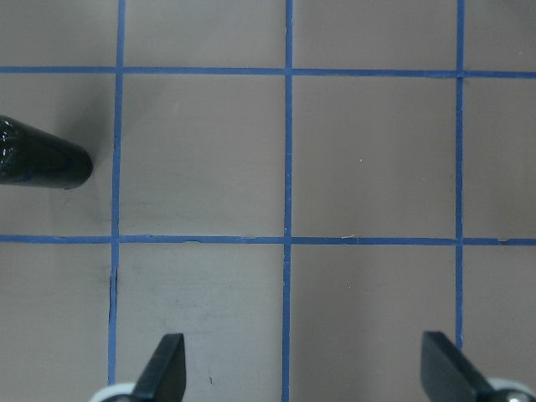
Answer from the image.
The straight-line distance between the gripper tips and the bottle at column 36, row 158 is 0.39 m.
